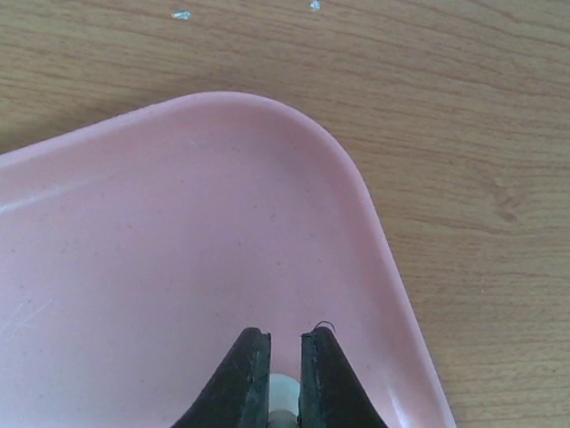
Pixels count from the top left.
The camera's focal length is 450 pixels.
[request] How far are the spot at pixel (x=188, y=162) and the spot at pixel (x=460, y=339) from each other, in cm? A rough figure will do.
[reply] 9 centimetres.
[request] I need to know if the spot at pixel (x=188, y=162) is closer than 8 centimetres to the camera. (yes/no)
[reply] No.
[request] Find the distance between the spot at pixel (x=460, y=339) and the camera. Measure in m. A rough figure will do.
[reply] 0.12 metres.
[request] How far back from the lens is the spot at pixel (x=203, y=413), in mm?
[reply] 58 millimetres.
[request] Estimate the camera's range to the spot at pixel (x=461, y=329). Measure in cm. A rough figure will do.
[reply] 12 centimetres.
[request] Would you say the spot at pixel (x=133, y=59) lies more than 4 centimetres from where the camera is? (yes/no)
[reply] Yes.
